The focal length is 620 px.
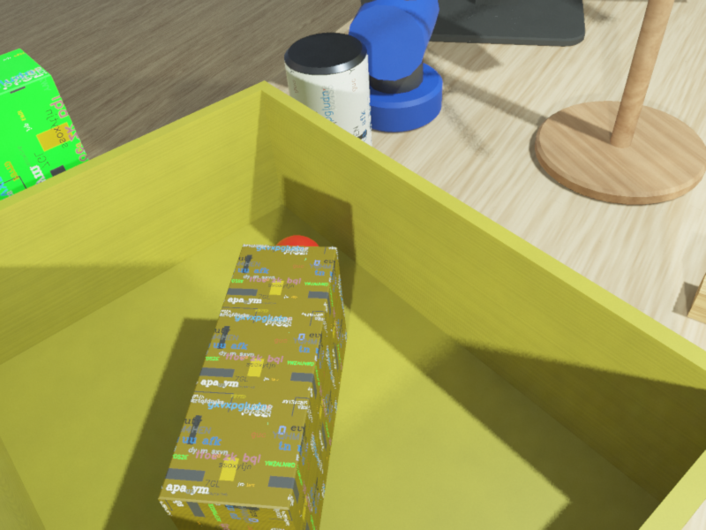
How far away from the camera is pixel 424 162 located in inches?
23.86

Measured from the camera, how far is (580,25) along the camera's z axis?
764 millimetres

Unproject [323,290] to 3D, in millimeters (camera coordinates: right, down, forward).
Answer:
(-17, 15, 366)

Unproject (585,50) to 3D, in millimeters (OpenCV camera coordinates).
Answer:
(276, -254, 739)

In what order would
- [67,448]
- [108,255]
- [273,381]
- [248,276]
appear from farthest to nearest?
[108,255], [67,448], [248,276], [273,381]

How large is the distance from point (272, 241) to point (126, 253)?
0.391 feet

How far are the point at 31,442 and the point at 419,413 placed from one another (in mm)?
259

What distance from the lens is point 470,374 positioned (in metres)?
0.429

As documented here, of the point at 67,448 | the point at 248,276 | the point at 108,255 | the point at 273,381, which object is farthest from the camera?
the point at 108,255

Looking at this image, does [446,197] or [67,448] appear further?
[67,448]

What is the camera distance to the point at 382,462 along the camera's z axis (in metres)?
0.387

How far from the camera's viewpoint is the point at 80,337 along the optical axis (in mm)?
474

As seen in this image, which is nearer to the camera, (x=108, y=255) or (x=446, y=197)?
(x=446, y=197)

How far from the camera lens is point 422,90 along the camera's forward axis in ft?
2.076

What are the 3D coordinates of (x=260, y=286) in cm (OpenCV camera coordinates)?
(-5.5, 1.3, 37.1)

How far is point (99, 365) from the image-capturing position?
17.90 inches

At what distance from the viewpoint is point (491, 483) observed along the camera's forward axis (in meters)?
0.373

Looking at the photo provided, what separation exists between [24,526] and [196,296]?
8.24 inches

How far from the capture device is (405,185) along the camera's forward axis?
1.303ft

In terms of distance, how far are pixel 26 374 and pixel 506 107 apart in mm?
518

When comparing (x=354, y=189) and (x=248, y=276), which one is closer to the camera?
(x=248, y=276)

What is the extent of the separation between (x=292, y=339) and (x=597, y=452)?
202 millimetres

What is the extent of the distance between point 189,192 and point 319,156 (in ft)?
0.362
